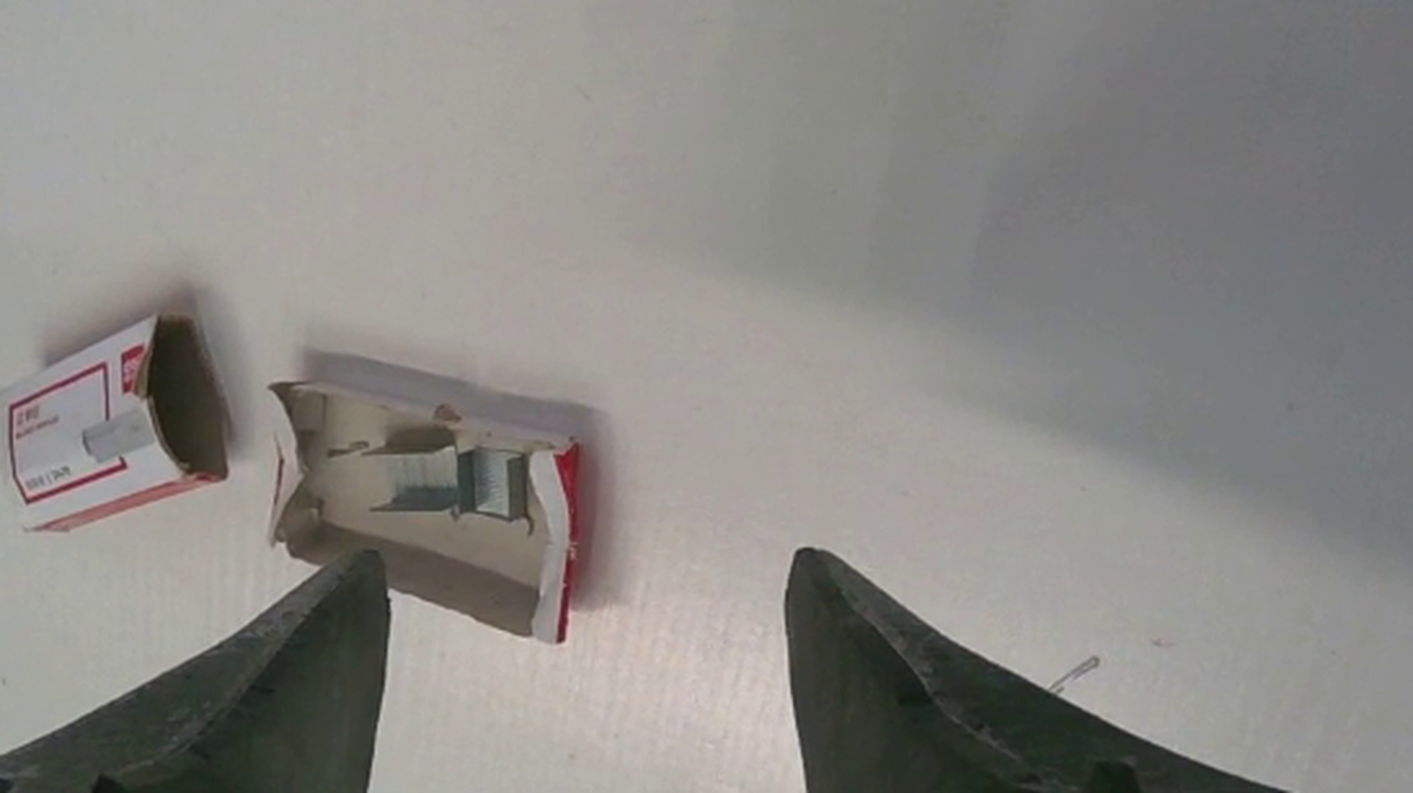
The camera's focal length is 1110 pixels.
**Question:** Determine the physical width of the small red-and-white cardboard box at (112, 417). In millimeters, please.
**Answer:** Approx. 39 millimeters.

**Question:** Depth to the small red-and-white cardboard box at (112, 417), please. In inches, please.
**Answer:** Approx. 10.0 inches.

